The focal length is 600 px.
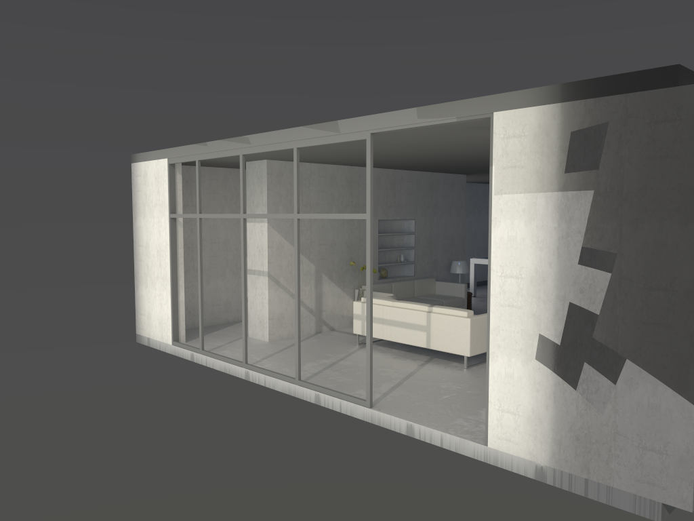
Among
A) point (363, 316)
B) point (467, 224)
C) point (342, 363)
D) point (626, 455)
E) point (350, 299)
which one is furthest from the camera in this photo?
point (467, 224)

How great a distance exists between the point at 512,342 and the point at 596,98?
1760 mm

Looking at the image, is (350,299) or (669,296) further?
(350,299)

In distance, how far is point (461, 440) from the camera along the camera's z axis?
475 centimetres

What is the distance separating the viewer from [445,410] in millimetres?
5424

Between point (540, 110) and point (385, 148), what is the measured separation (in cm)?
278

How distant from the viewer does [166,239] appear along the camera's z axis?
808 cm

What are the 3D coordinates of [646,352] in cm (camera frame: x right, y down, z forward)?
(184, 56, 370)

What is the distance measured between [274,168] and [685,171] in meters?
5.65

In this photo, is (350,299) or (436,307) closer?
(436,307)

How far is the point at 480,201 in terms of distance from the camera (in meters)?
14.6

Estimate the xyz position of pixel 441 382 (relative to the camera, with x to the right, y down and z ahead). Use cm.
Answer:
(99, 128, 630)

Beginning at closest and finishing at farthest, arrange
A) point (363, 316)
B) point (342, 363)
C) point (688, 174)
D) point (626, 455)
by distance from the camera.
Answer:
point (688, 174) → point (626, 455) → point (342, 363) → point (363, 316)

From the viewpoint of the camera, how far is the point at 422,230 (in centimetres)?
1054

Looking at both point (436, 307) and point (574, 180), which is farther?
point (436, 307)

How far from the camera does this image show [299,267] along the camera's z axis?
20.1ft

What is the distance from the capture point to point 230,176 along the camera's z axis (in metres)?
9.66

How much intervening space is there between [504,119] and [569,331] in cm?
155

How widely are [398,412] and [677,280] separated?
265 centimetres

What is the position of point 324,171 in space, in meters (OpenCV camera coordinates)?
(-0.34, -1.31, 8.88)

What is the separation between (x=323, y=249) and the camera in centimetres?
895

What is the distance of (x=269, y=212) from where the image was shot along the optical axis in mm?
8226

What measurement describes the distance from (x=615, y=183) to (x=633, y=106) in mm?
472
